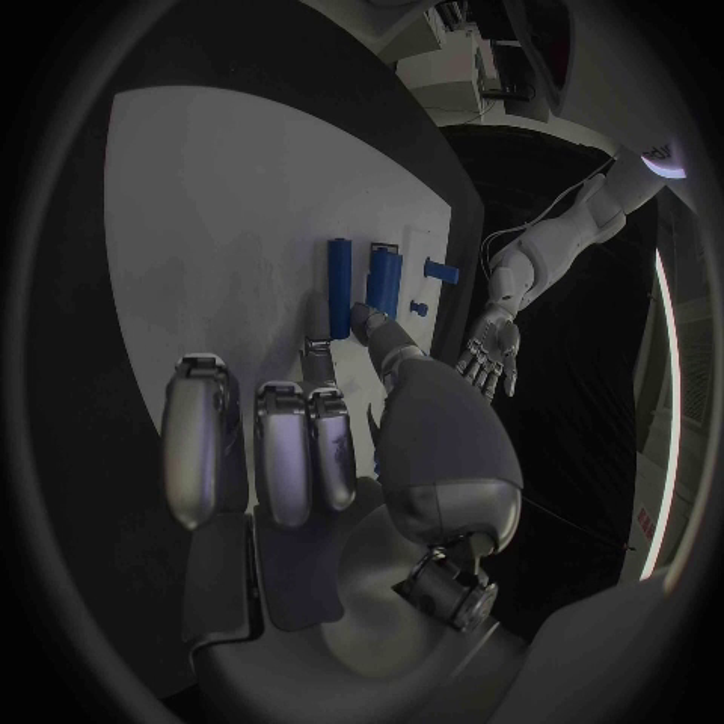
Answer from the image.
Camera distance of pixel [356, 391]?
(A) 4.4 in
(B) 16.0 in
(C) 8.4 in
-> (C)
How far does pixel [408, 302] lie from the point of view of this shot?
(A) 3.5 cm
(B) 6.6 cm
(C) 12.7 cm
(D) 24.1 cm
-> (D)
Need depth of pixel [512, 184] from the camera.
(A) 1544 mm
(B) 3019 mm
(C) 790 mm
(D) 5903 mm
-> (C)
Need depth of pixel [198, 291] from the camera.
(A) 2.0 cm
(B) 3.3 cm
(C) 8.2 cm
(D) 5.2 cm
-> (C)
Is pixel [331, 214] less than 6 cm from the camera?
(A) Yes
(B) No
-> (B)
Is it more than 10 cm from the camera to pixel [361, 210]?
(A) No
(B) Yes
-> (B)
